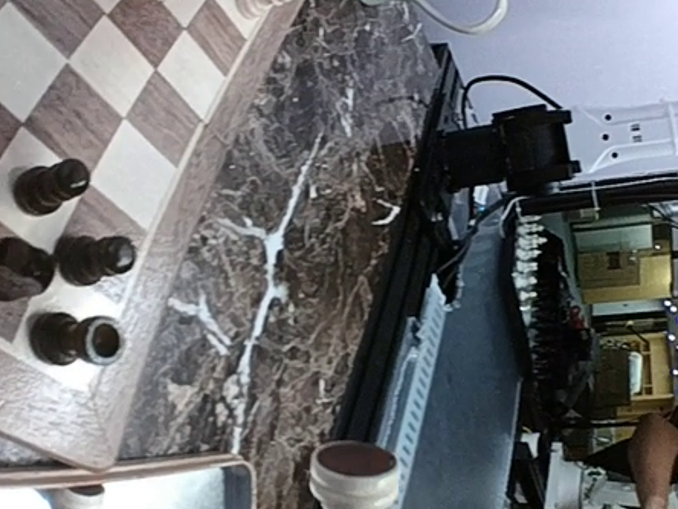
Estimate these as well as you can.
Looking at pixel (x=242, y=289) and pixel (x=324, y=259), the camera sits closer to pixel (x=242, y=289).
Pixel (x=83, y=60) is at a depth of 16.0 centimeters.
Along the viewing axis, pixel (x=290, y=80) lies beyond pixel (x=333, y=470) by 24.1 centimeters.
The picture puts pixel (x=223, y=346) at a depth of 24.8 centimeters.
